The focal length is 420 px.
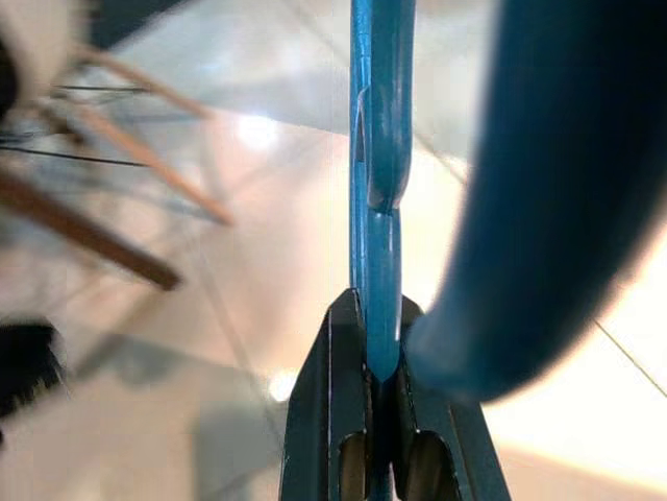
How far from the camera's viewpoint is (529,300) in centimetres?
7.7

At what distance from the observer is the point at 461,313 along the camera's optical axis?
0.08 metres

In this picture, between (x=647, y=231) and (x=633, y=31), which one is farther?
(x=647, y=231)

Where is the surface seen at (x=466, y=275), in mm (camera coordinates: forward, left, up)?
(83, -24, -7)

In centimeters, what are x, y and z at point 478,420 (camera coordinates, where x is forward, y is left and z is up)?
(7.0, -2.2, -2.9)

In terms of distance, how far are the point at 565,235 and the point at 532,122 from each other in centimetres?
2.0

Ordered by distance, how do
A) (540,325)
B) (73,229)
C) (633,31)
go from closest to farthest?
(633,31), (540,325), (73,229)

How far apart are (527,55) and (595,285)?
0.159 ft

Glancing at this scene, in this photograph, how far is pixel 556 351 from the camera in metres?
0.09

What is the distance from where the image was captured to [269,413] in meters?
0.85

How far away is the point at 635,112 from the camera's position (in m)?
0.06

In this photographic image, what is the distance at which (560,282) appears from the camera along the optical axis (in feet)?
0.26

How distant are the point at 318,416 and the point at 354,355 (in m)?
0.01

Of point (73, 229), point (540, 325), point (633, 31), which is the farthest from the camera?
point (73, 229)

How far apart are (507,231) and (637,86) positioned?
2.9 centimetres

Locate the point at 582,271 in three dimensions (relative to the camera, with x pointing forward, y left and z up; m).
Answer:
(0.079, -0.043, -0.006)

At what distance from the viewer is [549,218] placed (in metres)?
0.07

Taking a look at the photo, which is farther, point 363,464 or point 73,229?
point 73,229

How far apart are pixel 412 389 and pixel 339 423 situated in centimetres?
1.4

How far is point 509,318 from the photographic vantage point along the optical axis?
75 mm

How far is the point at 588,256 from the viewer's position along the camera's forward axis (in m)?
0.08

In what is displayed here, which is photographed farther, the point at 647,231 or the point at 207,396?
the point at 207,396
